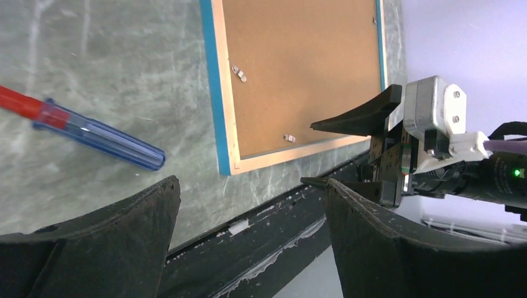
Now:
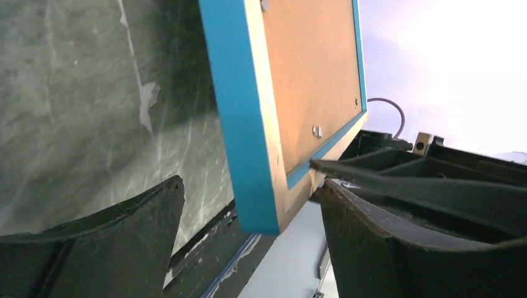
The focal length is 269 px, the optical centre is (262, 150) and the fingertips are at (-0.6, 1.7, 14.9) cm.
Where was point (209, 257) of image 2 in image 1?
[274, 225]
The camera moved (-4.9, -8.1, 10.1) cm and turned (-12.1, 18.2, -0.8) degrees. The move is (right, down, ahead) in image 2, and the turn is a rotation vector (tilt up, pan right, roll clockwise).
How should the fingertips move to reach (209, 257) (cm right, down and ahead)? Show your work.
Match in image 1: (274, 225)
Lens distortion: small
With the camera's turn undone = (274, 225) rotated by (12.1, -18.2, 0.8) degrees = (187, 167)
Shift in y = 167 - 257 = -90 px
Pixels from centre = 167 - 150 = 17 px
Depth = (focal length * move down - pixels from centre * move ahead) / shift = (269 * (-8.1) - 17 * 10.1) / (-90) = (-2178.9 - 171.7) / (-90) = -2350.6 / (-90) = 26.1 cm
Right of the camera = (x - centre x) * depth / focal length = (209 - 262) * 26.1 / 269 = -5.1 cm
Down from the camera = (y - centre y) * depth / focal length = (257 - 150) * 26.1 / 269 = 10.4 cm
From the fingertips = (right, down, depth) - fingertips = (-5.1, 10.4, 26.1) - (-0.6, 1.7, 14.9) = (-4.5, 8.7, 11.2) cm
Between the fingers? no
